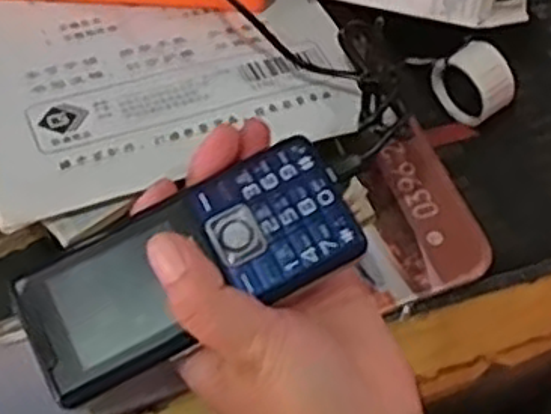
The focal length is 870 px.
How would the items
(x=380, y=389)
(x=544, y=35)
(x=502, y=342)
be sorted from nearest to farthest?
(x=380, y=389)
(x=502, y=342)
(x=544, y=35)

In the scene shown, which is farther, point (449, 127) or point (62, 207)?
point (449, 127)

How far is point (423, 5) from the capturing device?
420 mm

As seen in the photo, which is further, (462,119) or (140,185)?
(462,119)

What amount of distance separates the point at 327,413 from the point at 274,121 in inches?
5.28

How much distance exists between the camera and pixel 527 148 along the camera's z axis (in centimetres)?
43.3

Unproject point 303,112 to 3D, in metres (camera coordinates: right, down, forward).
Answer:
(0.013, -0.043, 0.389)

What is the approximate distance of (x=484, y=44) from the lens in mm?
419

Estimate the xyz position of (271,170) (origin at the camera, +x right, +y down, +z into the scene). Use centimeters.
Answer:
(-0.1, -1.4, 34.2)

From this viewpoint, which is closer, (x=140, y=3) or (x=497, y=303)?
(x=497, y=303)

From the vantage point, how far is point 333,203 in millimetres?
337

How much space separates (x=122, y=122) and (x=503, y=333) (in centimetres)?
19.0

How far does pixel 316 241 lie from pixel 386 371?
58 millimetres

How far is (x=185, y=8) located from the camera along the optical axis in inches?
16.97

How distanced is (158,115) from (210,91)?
2.6 centimetres

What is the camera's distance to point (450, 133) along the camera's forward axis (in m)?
0.43

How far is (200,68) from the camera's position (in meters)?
0.40

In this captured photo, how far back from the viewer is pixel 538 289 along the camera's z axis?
1.265ft

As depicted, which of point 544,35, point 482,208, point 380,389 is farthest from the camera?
point 544,35

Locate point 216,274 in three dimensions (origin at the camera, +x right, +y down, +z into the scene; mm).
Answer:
(-21, 24, 316)

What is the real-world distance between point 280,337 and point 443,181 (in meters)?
0.14

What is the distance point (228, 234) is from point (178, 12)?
14.2cm

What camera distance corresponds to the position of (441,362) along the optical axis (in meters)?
0.37
